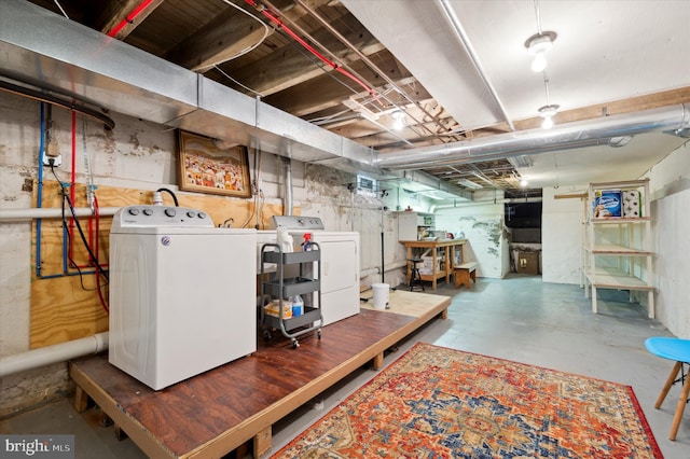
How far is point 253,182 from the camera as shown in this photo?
345 centimetres

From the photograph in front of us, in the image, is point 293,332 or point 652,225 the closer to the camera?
point 293,332

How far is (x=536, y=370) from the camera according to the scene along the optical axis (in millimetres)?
2613

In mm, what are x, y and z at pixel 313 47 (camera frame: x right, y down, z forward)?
(-212, -1212, 2055)

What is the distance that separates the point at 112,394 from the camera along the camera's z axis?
5.67 feet

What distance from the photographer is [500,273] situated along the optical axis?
806 cm

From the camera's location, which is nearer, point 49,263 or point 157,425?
point 157,425

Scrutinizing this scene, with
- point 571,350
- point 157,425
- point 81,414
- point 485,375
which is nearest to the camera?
point 157,425

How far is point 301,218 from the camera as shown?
369cm

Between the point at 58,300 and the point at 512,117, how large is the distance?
403cm

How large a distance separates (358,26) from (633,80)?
205 centimetres

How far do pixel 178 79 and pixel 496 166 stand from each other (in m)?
5.26

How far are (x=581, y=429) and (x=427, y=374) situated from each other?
101 centimetres

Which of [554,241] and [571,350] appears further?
[554,241]

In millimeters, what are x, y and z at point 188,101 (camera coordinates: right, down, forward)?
(-1066, -868, 2092)

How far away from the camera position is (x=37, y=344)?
2029 mm

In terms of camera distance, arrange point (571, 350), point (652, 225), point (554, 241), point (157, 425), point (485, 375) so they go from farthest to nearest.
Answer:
point (554, 241)
point (652, 225)
point (571, 350)
point (485, 375)
point (157, 425)

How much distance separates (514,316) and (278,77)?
4267 millimetres

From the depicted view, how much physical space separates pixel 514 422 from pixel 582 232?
6.21 metres

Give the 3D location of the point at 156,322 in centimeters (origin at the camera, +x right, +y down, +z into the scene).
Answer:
(-107, 53, 175)

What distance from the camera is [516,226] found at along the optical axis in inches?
408

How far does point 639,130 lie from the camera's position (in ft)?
8.93

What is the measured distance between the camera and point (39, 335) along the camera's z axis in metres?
2.04
